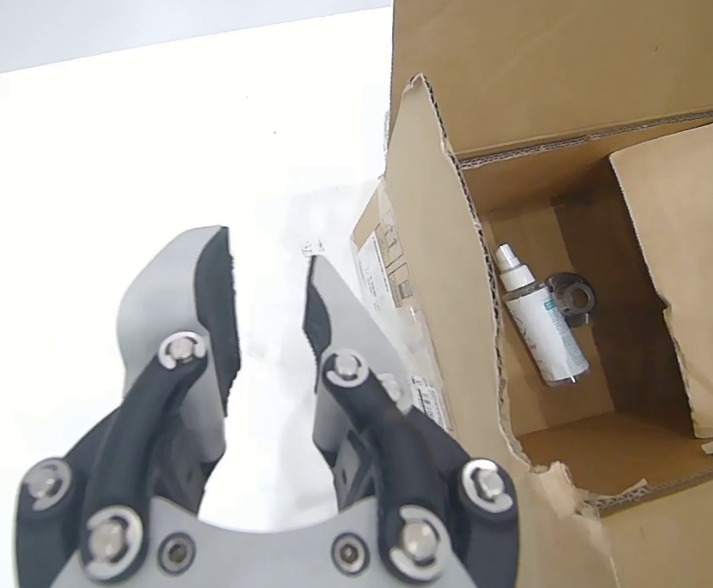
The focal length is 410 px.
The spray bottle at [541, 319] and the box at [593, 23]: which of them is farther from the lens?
spray bottle
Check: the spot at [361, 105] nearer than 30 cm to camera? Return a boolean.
false
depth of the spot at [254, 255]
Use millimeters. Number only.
418
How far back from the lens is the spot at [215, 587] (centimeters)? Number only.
5.4
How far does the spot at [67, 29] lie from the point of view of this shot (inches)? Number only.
39.6
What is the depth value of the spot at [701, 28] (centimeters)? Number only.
27.3
